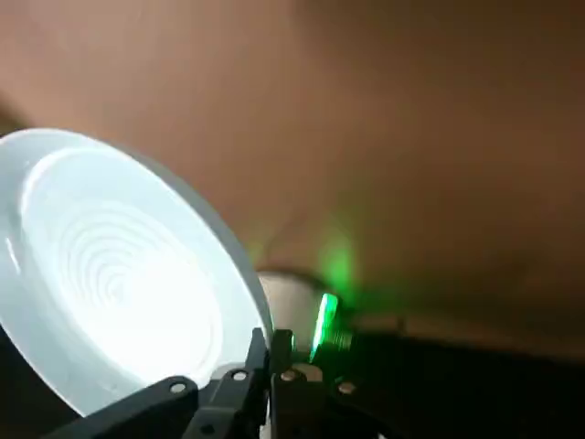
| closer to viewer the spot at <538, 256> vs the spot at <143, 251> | spot at <143, 251> |
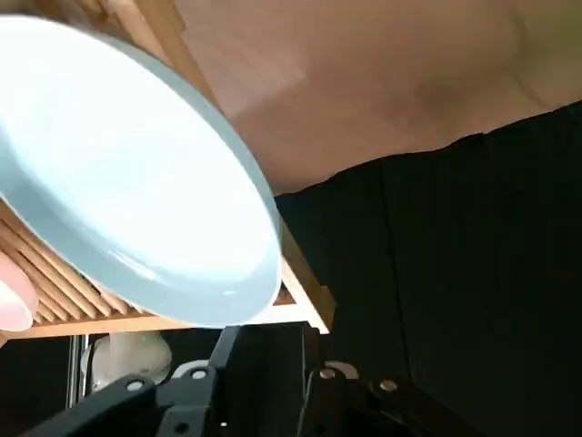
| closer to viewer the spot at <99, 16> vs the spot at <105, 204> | spot at <99, 16> |
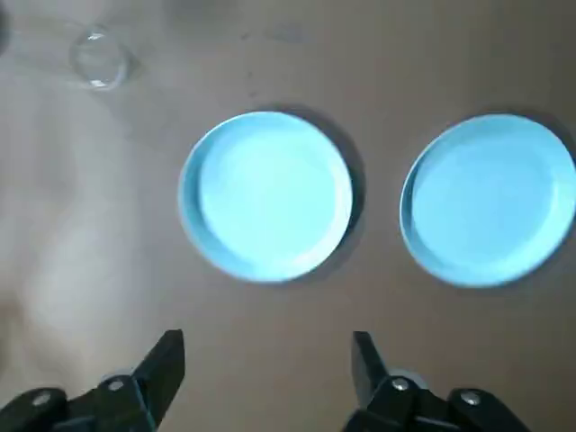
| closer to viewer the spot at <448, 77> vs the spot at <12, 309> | spot at <448, 77> |
